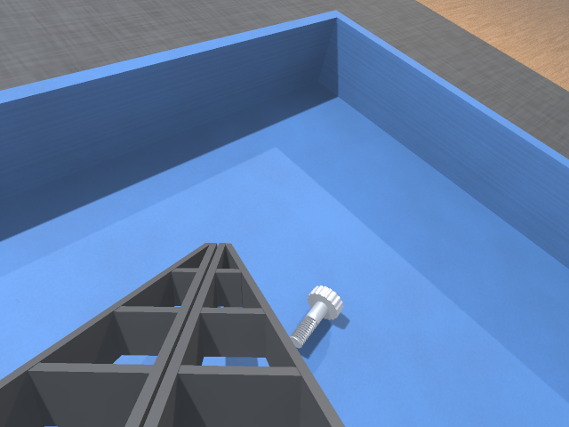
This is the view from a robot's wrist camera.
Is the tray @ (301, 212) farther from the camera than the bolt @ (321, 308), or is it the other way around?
the tray
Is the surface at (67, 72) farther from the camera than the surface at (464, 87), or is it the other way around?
the surface at (464, 87)
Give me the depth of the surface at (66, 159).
~15.2 cm
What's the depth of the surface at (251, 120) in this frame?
~20.3 cm
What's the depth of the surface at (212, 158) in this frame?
~18.0 cm
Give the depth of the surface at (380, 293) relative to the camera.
~15.3 cm
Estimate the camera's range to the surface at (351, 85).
~22.3 cm
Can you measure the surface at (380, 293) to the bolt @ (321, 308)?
~3.0 cm
